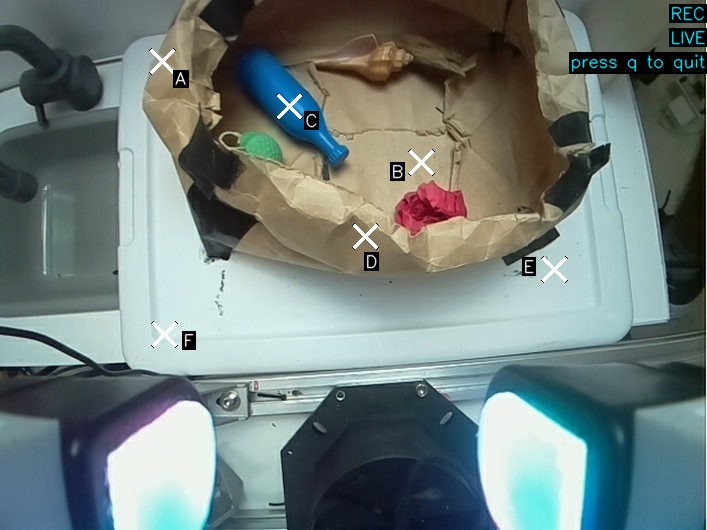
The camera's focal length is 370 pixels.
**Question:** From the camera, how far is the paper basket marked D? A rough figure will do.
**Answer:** roughly 18 cm

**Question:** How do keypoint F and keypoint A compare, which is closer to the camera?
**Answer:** keypoint A

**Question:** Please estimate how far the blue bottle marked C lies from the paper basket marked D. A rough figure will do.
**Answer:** roughly 15 cm

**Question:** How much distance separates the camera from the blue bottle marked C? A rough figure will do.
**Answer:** roughly 27 cm

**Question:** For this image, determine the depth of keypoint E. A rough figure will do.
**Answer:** roughly 29 cm

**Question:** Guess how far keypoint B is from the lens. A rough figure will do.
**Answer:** roughly 30 cm

